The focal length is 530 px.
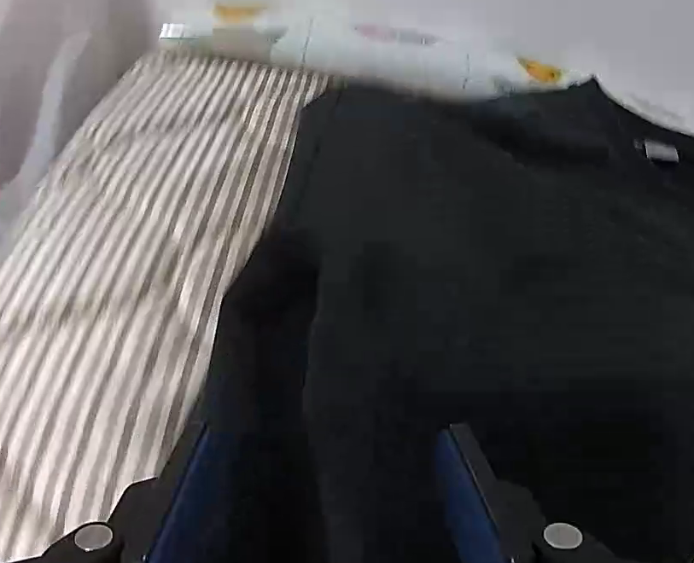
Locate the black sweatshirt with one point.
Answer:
(550, 290)

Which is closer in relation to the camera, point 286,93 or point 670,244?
point 670,244

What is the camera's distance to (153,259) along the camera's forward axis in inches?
9.10

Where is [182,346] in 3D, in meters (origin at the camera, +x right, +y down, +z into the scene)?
(-0.067, 0.026, 0.204)

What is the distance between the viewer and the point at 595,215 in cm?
24.1

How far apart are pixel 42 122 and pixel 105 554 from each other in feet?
1.261

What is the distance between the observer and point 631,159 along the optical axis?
35.6 centimetres

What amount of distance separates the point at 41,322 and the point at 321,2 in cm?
32.4

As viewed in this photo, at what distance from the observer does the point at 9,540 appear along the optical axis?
13.5cm

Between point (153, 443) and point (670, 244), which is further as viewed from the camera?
point (670, 244)

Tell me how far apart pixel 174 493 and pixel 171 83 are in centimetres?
33.4

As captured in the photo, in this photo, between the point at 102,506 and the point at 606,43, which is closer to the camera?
the point at 102,506

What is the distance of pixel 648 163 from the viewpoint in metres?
0.360

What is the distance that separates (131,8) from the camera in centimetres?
37.8

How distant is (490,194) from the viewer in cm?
22.1

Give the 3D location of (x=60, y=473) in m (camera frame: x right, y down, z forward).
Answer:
(-0.101, 0.068, 0.157)

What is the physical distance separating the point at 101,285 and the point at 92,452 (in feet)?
0.265

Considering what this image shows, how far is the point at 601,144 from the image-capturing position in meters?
0.349
